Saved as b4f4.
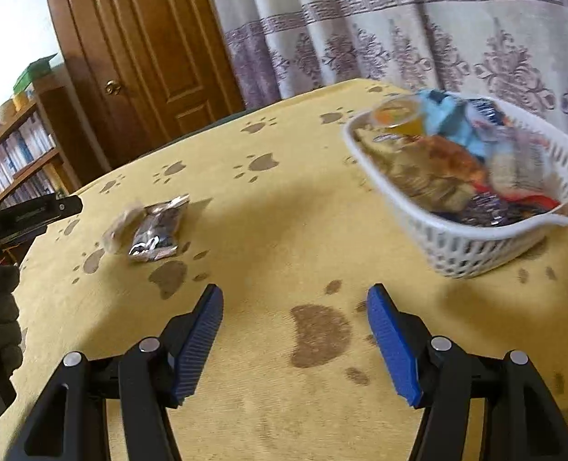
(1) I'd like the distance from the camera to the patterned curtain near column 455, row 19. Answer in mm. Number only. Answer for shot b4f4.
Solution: 235
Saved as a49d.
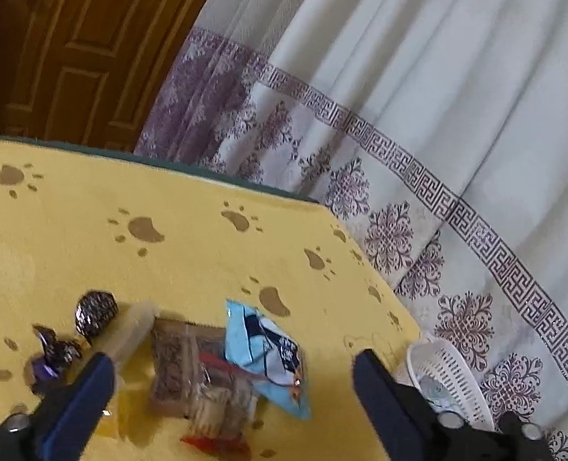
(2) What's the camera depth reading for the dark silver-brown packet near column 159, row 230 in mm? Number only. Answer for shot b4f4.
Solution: 266
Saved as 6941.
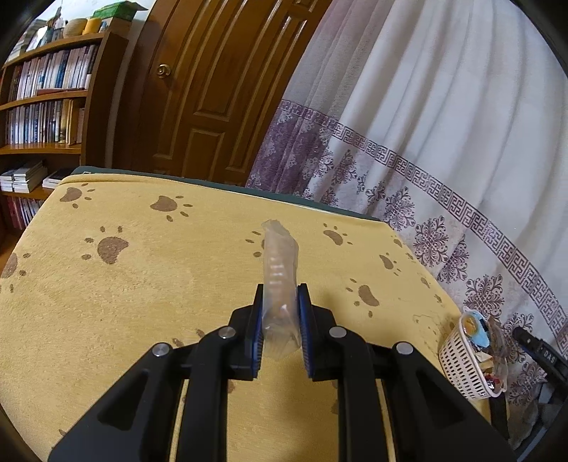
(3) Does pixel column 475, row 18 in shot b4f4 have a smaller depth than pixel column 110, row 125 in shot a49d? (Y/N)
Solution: Y
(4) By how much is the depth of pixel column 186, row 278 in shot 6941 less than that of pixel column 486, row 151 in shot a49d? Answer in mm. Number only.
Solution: 221
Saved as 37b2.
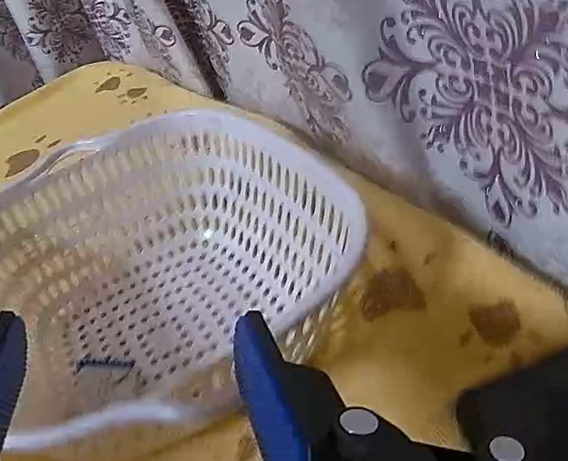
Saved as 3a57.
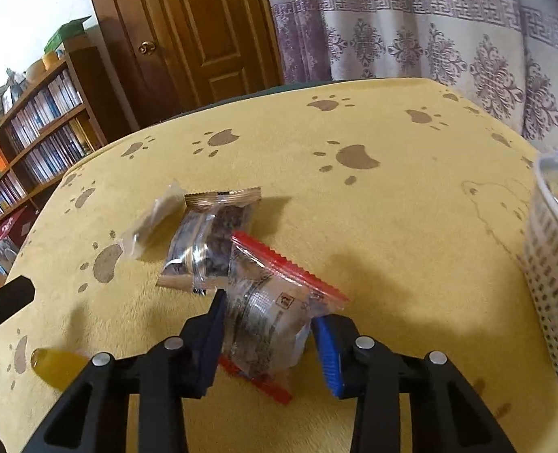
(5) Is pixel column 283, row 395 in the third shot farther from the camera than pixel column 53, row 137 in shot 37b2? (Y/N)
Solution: N
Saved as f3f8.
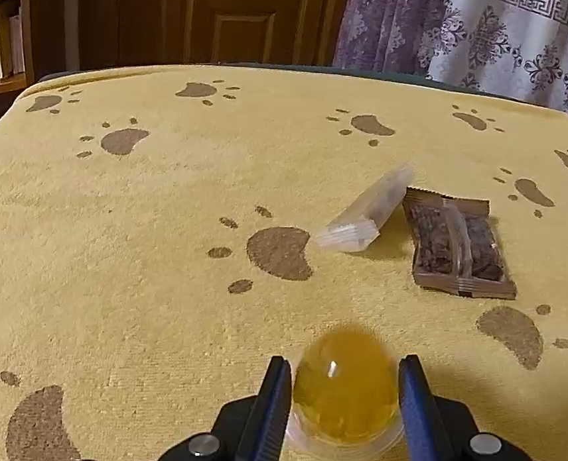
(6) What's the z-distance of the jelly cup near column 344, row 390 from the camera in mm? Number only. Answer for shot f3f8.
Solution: 111
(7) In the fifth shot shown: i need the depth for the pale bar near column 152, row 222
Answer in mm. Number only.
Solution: 174
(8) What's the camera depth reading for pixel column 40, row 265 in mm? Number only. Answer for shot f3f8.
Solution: 205
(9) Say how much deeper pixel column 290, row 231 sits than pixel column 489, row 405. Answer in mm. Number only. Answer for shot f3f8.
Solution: 82
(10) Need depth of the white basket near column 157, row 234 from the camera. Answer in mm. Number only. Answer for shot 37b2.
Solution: 282
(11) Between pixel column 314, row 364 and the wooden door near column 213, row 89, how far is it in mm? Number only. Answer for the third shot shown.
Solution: 1144
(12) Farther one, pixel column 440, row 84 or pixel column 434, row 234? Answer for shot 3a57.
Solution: pixel column 440, row 84
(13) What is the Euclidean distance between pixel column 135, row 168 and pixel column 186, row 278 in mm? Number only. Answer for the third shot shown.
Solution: 1099
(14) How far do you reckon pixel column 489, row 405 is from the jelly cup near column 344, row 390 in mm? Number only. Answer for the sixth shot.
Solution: 103
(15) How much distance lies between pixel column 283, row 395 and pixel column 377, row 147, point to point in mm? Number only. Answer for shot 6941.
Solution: 656
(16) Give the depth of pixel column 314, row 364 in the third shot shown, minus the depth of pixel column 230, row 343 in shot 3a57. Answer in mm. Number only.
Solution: -44
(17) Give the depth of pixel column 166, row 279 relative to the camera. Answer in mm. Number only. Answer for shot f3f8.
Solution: 209
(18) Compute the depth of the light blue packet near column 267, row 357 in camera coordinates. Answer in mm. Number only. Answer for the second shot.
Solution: 244
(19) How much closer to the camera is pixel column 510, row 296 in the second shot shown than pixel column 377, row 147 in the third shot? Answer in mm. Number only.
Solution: 203
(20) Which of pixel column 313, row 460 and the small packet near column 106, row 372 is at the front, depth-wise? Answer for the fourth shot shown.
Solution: pixel column 313, row 460
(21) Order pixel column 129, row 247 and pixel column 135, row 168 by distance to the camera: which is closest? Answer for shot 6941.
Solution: pixel column 129, row 247
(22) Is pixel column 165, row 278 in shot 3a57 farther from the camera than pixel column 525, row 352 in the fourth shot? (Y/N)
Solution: N
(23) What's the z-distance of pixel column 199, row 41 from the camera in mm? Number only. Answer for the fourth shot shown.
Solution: 423
